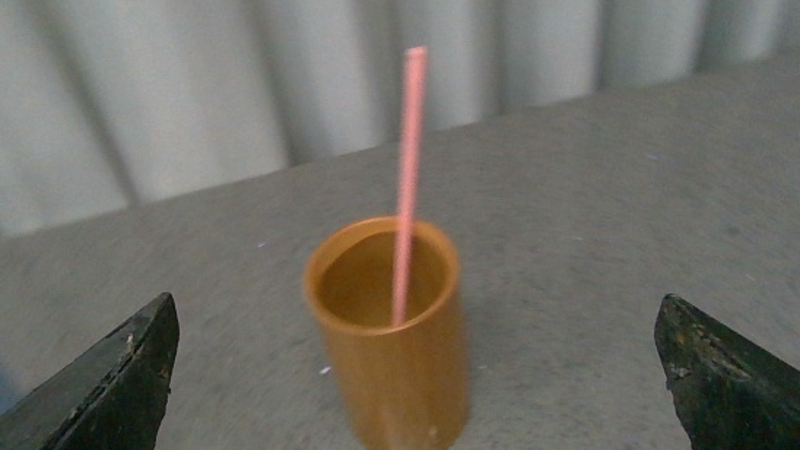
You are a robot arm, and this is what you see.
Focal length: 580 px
The approach depth from the fingertips to the slim pink chopstick is about 17.2 centimetres.
The straight-line distance between the gripper tips and the orange-brown cylindrical holder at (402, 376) is 20.5 centimetres.
Lining my fingers up with the slim pink chopstick takes a sideways move of 1.6 centimetres right.
